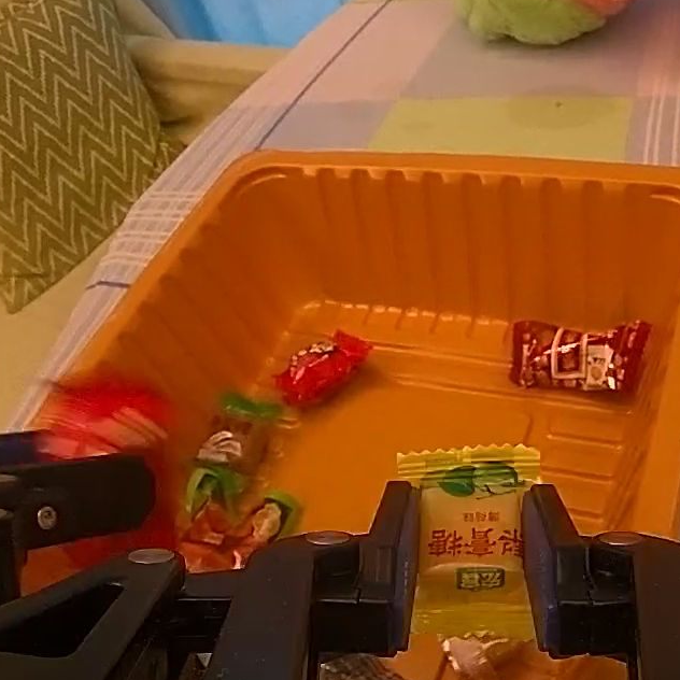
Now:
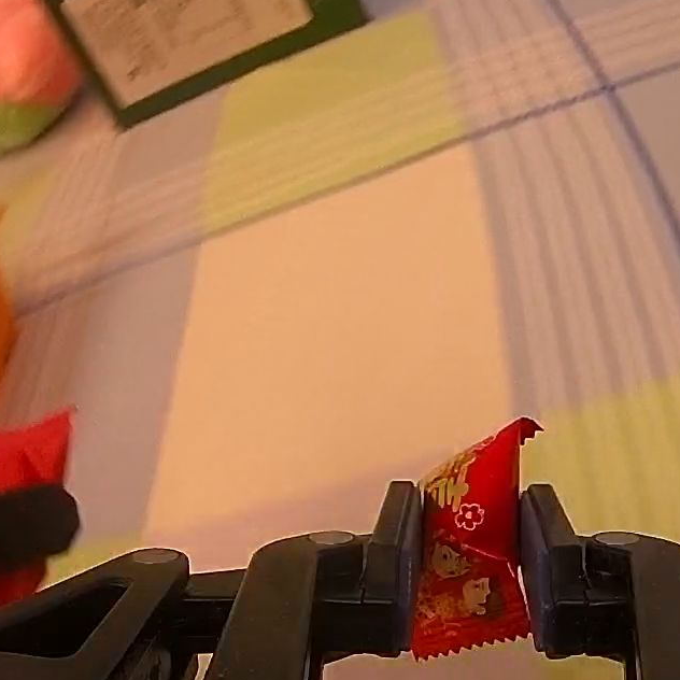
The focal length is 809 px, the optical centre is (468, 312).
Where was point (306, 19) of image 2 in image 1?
out of view
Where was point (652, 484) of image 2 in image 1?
out of view
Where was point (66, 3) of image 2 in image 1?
out of view
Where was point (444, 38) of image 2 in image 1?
out of view
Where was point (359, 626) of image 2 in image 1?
on the gripper
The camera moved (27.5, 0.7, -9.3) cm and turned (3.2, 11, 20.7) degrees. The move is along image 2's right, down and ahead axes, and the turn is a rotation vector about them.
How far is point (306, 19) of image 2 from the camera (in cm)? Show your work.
Match in image 1: out of view, so can't triangulate
Depth by eye: about 51.7 cm
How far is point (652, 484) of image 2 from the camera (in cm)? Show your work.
Match in image 1: out of view, so can't triangulate
Depth by eye: about 23.6 cm
